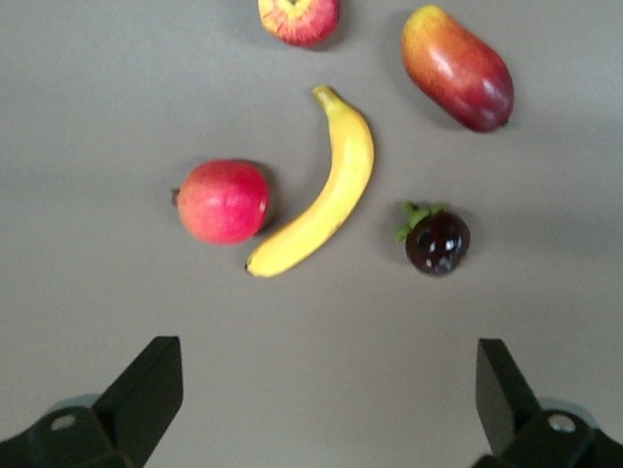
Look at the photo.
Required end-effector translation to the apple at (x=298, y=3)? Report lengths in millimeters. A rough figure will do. left 40; up 179; forward 254
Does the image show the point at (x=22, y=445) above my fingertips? no
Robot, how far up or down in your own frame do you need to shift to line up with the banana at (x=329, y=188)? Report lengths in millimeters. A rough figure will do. up 25
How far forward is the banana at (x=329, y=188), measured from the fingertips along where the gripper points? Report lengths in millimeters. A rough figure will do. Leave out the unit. 295
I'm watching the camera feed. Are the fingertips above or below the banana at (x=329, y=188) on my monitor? below
